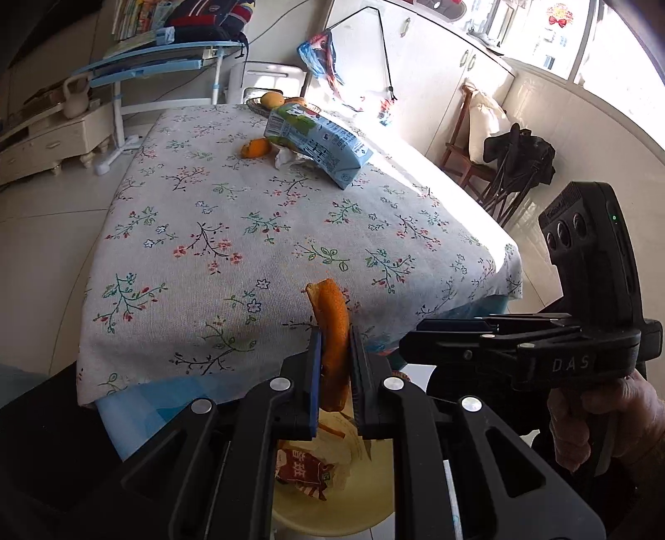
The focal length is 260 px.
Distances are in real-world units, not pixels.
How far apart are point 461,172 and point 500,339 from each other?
1572 millimetres

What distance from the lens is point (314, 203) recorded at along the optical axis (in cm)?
24.5

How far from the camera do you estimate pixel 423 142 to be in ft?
4.331

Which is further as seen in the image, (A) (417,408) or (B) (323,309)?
(B) (323,309)

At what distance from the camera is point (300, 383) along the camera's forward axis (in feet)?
0.270

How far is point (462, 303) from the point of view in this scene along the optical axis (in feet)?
0.849

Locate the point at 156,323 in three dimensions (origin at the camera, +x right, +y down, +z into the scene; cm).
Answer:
(-10.3, 3.2, 12.4)

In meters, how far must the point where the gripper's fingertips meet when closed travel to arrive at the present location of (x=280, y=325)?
0.040

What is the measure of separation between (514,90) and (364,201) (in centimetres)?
172.5

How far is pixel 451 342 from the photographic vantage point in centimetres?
11.6

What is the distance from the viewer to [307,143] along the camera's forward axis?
0.257 metres

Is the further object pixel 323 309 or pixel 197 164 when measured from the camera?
pixel 197 164

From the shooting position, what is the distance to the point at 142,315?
4.84 inches

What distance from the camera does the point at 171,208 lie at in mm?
189

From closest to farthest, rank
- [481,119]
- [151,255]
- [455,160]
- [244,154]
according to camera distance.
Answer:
[151,255], [244,154], [481,119], [455,160]

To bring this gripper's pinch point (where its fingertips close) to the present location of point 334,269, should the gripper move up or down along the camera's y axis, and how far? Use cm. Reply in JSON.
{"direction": "up", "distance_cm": 3.5}

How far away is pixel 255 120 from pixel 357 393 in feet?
1.454

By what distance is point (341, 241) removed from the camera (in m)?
0.214

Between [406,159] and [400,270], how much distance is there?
28.6cm

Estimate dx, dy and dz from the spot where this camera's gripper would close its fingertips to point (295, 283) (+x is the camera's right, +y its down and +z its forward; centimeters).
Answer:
(-2.4, -2.5, 3.9)

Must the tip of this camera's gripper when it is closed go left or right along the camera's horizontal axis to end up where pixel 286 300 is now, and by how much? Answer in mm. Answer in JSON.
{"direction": "left", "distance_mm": 28}

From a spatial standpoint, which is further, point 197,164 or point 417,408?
point 197,164

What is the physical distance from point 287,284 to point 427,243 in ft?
0.497

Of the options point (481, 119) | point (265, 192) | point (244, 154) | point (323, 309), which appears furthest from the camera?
point (481, 119)

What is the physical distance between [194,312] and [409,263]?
0.172 meters

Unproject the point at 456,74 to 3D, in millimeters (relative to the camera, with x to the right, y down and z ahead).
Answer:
(687, -1075, 971)

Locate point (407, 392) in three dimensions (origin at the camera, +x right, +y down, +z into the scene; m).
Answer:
(0.024, 0.038, 0.071)
